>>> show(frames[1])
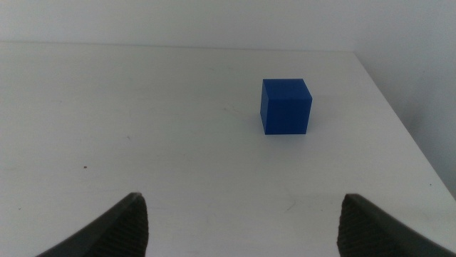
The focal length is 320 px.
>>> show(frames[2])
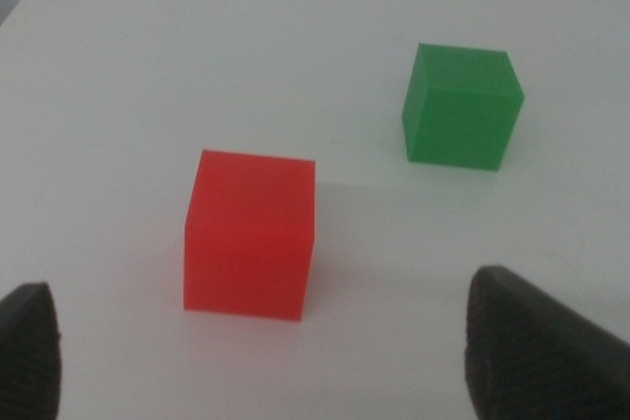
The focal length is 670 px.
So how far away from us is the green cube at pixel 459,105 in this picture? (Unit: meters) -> 0.351
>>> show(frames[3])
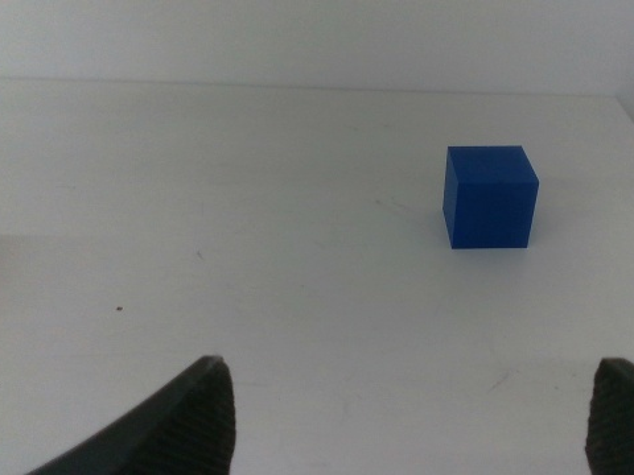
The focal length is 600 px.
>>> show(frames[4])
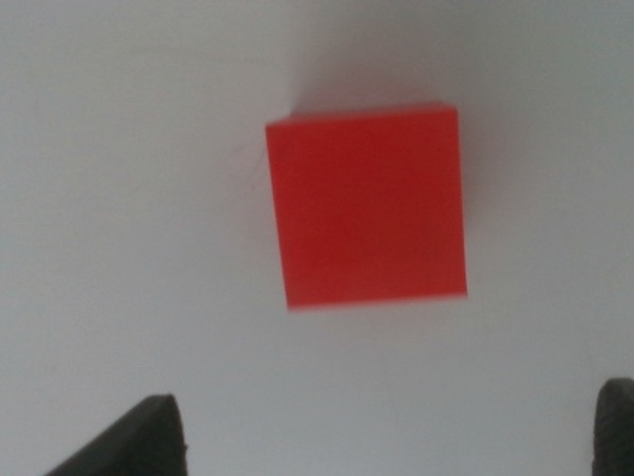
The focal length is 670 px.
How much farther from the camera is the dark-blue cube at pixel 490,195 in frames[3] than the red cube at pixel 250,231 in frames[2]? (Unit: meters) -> 0.117
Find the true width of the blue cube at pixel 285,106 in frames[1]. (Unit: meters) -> 0.061
